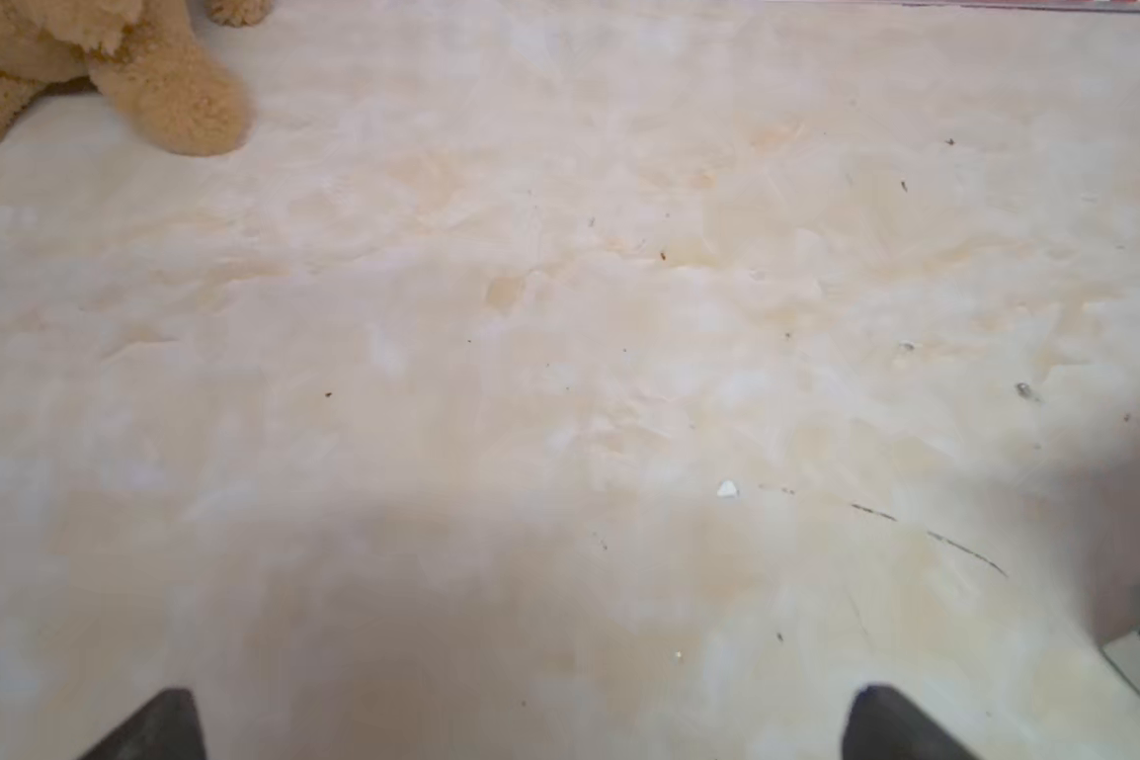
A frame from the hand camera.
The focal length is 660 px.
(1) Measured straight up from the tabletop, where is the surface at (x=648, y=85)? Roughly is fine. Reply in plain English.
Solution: Measured up from the tabletop, the surface at (x=648, y=85) is at 0 inches.
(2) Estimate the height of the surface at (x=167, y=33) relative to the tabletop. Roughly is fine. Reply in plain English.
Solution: Relative to the tabletop, the height of the surface at (x=167, y=33) is 2 inches.
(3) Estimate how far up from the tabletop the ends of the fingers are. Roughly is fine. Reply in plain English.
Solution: The tool tip's height over the tabletop is 4 inches.
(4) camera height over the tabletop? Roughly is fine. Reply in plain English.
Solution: The camera is 8 inches above the tabletop.
